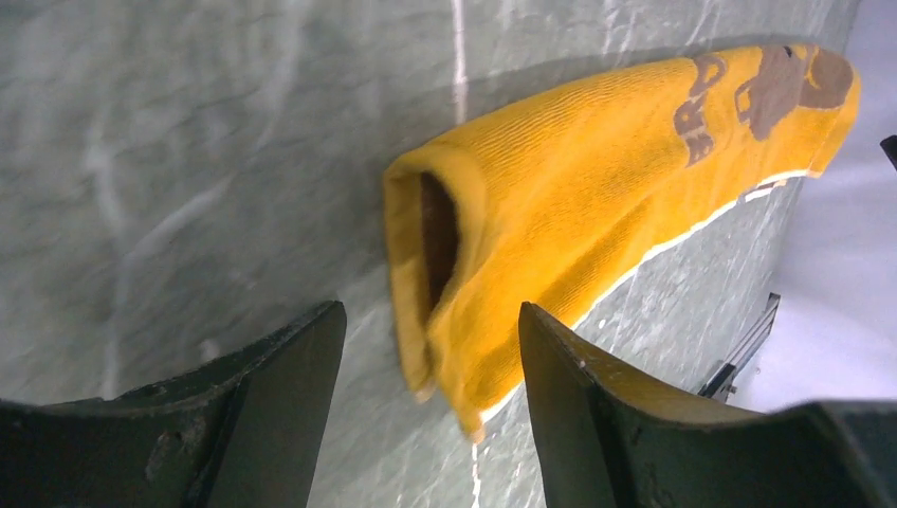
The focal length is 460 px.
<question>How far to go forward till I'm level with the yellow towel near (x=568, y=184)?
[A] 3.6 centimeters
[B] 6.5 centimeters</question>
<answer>[B] 6.5 centimeters</answer>
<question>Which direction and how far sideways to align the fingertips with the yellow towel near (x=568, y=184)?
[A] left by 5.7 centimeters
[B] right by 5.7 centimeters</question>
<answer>[B] right by 5.7 centimeters</answer>
